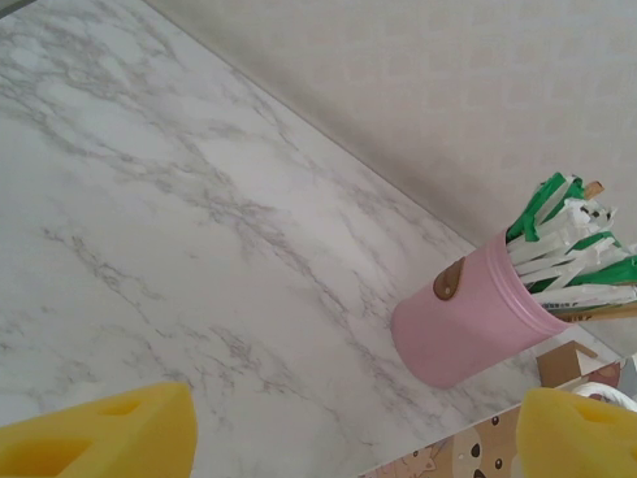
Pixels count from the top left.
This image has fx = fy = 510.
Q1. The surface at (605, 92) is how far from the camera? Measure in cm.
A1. 55.6 cm.

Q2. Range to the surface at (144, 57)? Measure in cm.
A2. 54.4 cm.

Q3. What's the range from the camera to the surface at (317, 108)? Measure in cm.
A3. 65.9 cm.

